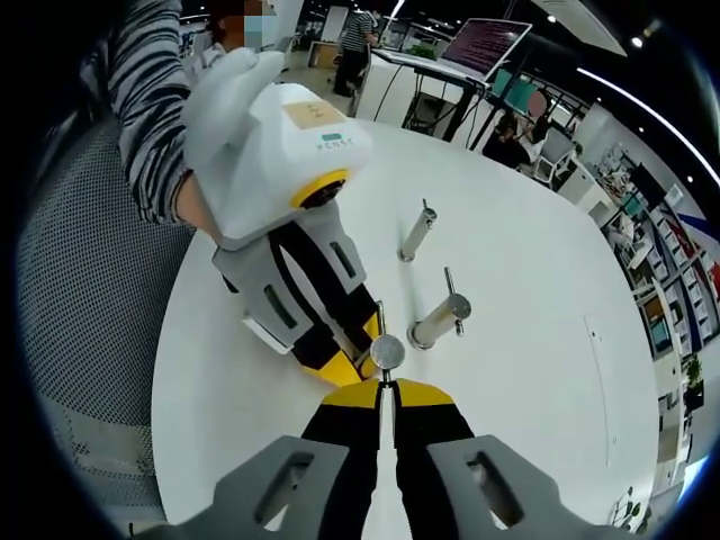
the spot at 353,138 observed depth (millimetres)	80
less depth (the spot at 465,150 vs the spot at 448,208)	spot at 448,208
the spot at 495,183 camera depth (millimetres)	430
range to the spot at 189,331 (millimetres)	148
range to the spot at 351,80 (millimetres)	2442
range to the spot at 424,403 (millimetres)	82
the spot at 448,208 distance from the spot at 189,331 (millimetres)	340
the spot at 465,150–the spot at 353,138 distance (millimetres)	534
